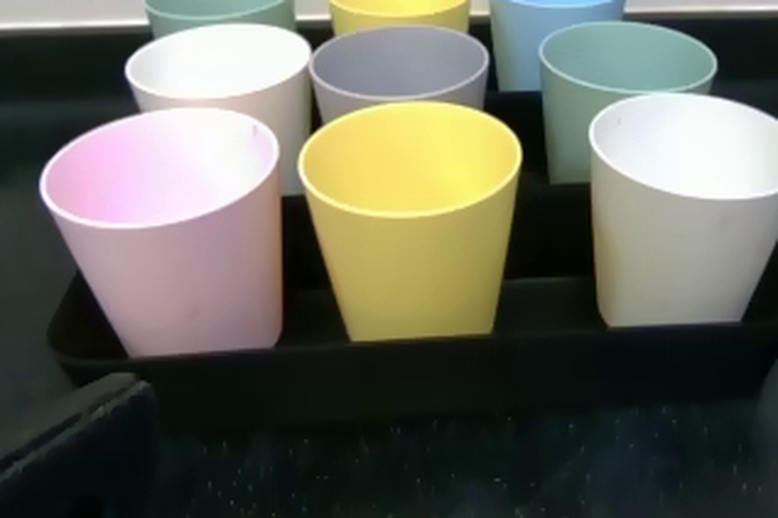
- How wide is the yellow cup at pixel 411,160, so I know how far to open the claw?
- 6.2 cm wide.
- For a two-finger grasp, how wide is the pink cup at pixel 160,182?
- Maybe 6.5 cm.
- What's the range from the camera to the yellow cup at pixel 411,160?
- That's 29.5 cm.
